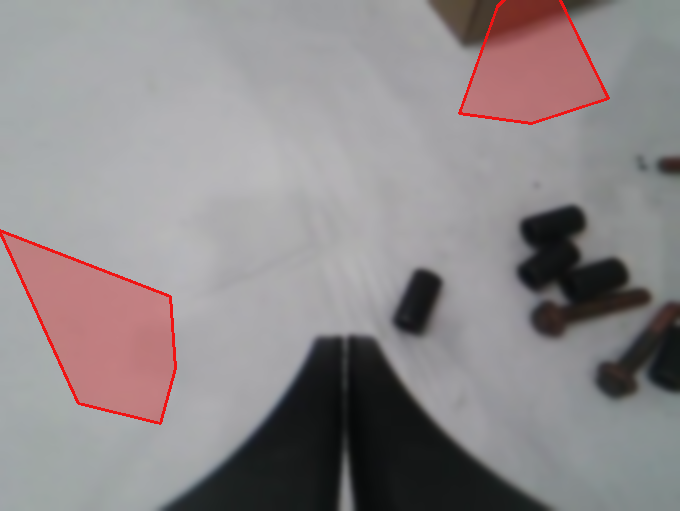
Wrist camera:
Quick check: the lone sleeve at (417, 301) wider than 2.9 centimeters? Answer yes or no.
No.
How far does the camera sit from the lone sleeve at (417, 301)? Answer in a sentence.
That's 28.4 centimeters.
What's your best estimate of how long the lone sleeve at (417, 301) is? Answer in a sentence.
That's around 3.6 centimeters.
